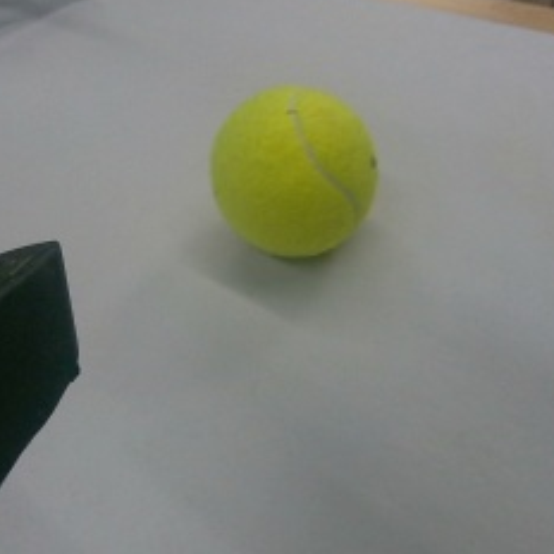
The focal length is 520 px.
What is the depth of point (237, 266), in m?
0.218
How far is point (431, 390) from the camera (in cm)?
17.6
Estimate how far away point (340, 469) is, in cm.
15.9
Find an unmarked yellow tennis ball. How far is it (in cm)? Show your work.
Position in the image: (294, 168)
Opposite edges: (294, 87), (294, 256)
Apparent size = 256 - 87 = 169 px
Real size ≈ 6.1 cm
Depth = focal length × real size / apparent size = 520 × 6.1 / 169 = 18.8 cm
